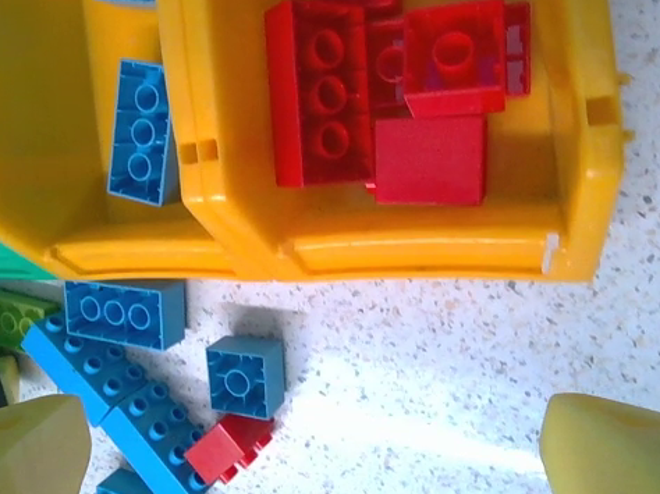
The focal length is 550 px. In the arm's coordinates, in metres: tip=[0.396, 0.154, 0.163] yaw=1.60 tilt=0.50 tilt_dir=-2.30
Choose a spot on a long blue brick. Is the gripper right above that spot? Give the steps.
Long blue brick: at (95, 372)
Going straight down, the gripper lands at: (430, 275)
Offset right in the image ≈ -0.176 m
Offset up in the image ≈ -0.068 m
Image right, in the arm's axes = (cos(yaw), sin(yaw)) = (cos(1.60), sin(1.60)) = (-0.029, 1.000)
Image up, in the arm's axes = (-sin(yaw), cos(yaw)) = (-1.000, -0.029)
Move = offset right × image right + offset up × image up = -0.176 × (-0.029, 1.000) + (-0.068) × (-1.000, -0.029) = (0.073, -0.174) m
New position = tip + move = (0.396, 0.154) + (0.073, -0.174) = (0.469, -0.020) m
Length of the move = √(0.073² + (-0.174)²) = 0.189 m
Lined up (within 0.02 m)? 0.189 ≥ 0.02, so no
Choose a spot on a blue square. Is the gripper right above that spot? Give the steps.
Blue square: at (144, 171)
Going straight down, the gripper lands at: (430, 275)
Offset right in the image ≈ -0.136 m
Offset up in the image ≈ 0.038 m
Image right, in the arm's axes = (cos(yaw), sin(yaw)) = (cos(1.60), sin(1.60)) = (-0.029, 1.000)
Image up, in the arm's axes = (-sin(yaw), cos(yaw)) = (-1.000, -0.029)
Move = offset right × image right + offset up × image up = -0.136 × (-0.029, 1.000) + 0.038 × (-1.000, -0.029) = (-0.034, -0.137) m
New position = tip + move = (0.396, 0.154) + (-0.034, -0.137) = (0.362, 0.017) m
Length of the move = √((-0.034)² + (-0.137)²) = 0.141 m
Lined up (within 0.02 m)? 0.141 ≥ 0.02, so no
